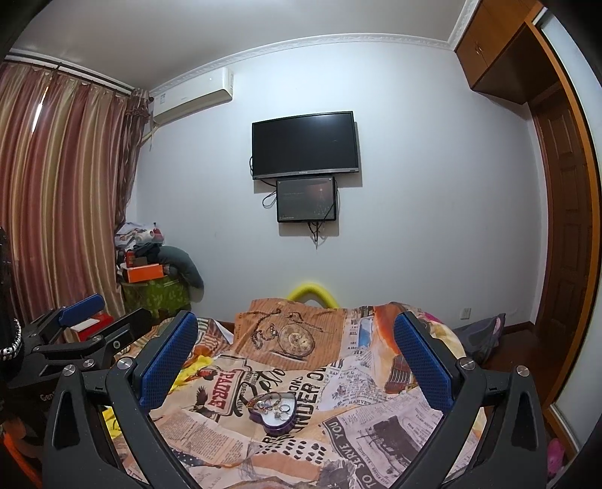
- Depth of pixel x=445, y=115 from the viewer? No need to be exact.
- 1.2 metres.
- Depth of pixel x=253, y=272 from the viewer? No need to be exact.
- 1.7 metres.
- Depth of the purple heart-shaped tin at x=273, y=413 from the viewer? No need to be exact.
- 0.4 metres.
- Depth of pixel x=107, y=160 from the viewer? No need to be exact.
- 1.4 metres.
